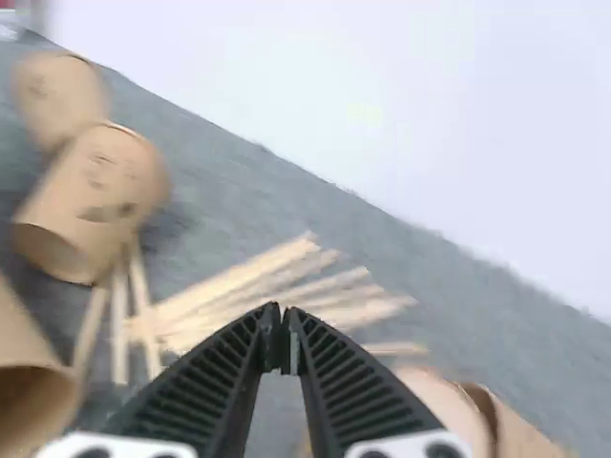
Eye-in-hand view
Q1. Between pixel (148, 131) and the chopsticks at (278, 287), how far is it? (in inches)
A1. 9.2 inches

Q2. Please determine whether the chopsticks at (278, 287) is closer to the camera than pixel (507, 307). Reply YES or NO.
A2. YES

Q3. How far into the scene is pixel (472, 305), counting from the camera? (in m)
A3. 0.417 meters

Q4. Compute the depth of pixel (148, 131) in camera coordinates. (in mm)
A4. 460 millimeters

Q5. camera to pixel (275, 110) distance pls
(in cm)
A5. 51.5 centimeters

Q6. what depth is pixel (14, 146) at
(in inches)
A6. 15.1 inches

